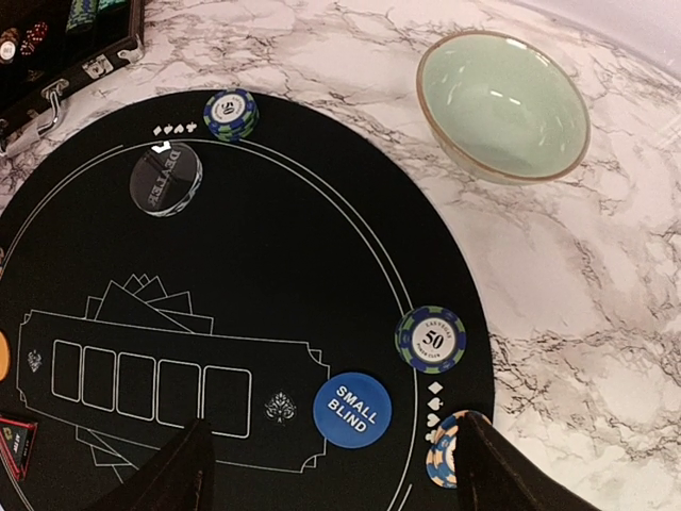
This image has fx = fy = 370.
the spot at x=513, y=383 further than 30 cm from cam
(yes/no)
No
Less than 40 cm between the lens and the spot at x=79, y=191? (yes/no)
Yes
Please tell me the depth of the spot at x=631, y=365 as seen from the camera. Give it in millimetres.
Depth: 209 mm.
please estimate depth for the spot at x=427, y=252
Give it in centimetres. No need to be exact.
Somewhere near 24 cm.
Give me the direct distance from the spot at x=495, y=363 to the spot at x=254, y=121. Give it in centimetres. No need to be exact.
Around 24 cm, point to point.
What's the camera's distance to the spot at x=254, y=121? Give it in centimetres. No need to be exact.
Maybe 26 cm.
